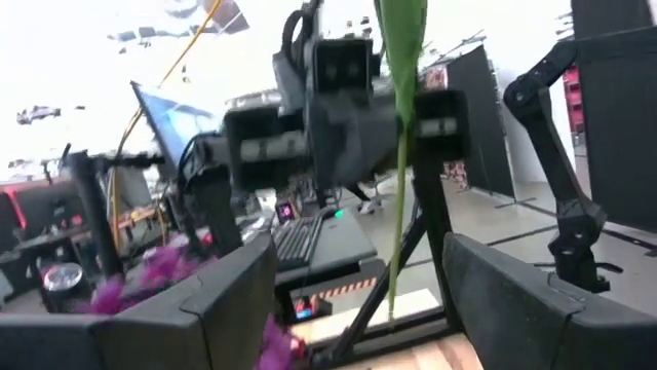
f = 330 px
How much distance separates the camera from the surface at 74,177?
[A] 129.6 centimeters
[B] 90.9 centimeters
B
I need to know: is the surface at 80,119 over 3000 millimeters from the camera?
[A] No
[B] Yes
B
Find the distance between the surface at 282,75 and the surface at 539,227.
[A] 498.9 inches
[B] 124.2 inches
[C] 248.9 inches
B
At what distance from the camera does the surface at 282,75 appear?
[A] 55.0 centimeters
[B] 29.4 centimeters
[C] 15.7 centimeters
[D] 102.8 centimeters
B
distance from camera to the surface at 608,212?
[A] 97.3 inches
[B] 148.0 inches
A
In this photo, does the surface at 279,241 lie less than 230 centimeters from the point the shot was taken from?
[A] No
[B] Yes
B
